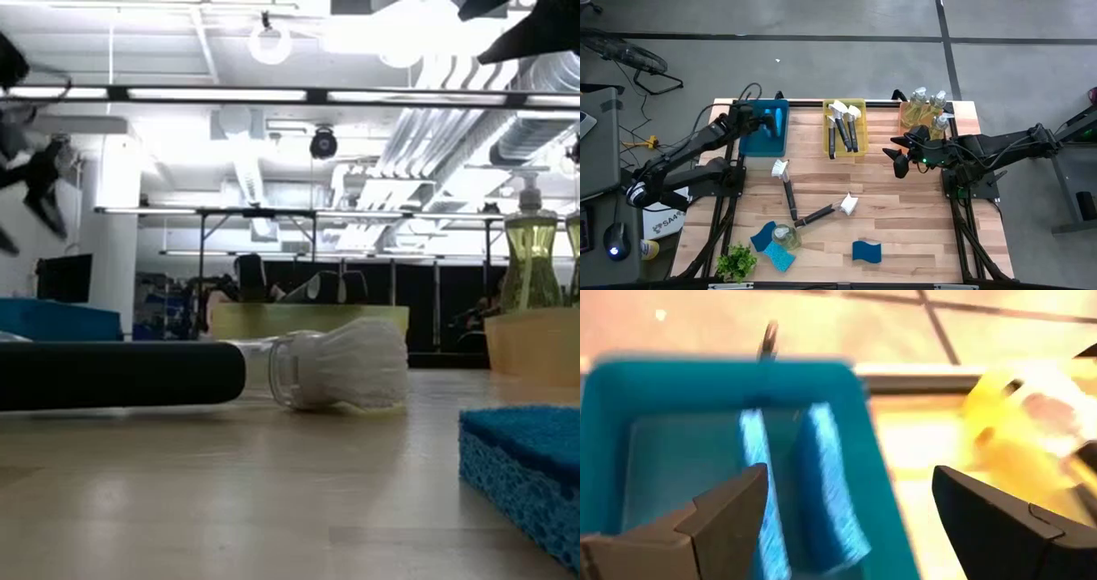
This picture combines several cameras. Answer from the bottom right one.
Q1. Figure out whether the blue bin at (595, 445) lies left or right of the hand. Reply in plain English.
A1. Relative to the end effector, the blue bin at (595, 445) falls on the left.

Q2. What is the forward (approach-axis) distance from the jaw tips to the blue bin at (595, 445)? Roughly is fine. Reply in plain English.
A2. Moving straight along its axis, the tool tip reaches the level of the blue bin at (595, 445) after 67 mm.

